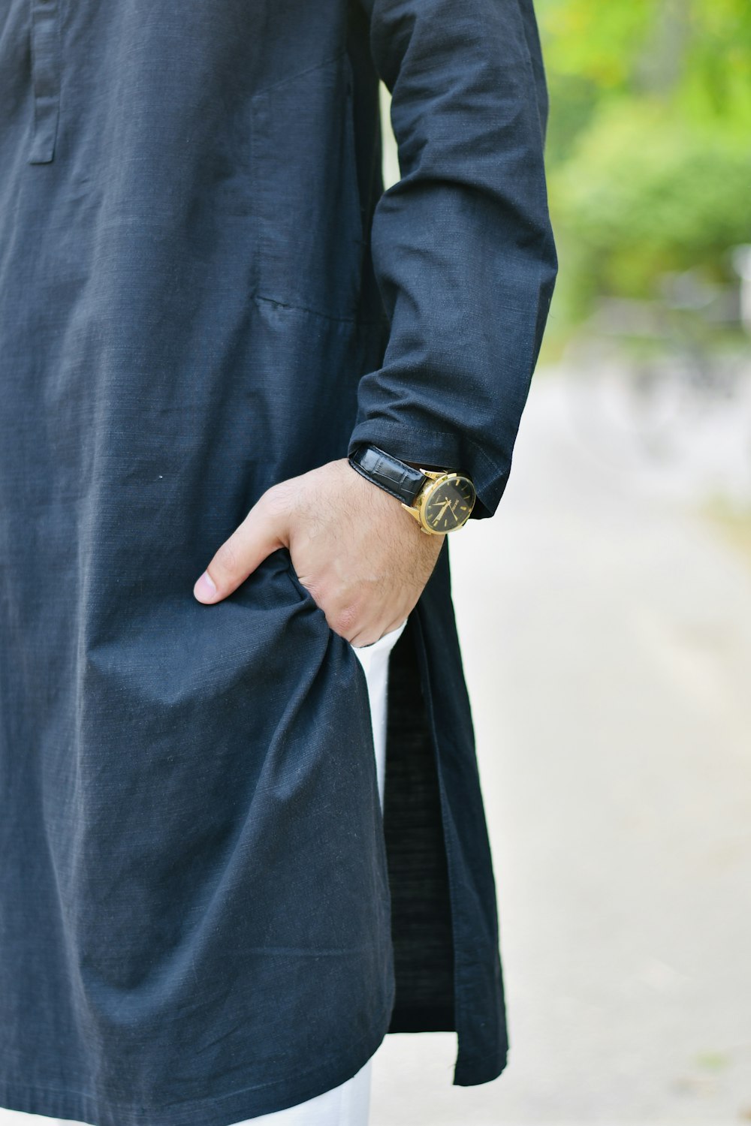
(1) the depth at the crocodile-pattern strap located at (387, 473)? Roughly is fine.
Solution: 100 cm.
(2) If I'm looking through this camera, how far away is the chest pocket located at (308, 191)? Roughly is fine.
Solution: 106 cm.
(3) What distance is the wristwatch from the camera at? Roughly is fine.
Solution: 100 cm.
(4) What's the camera's distance to the gold watch case? Roughly is fine.
Solution: 101 cm.
(5) What's the z-distance of point (482, 245) from the camera? Roughly is fine.
Solution: 101 cm.
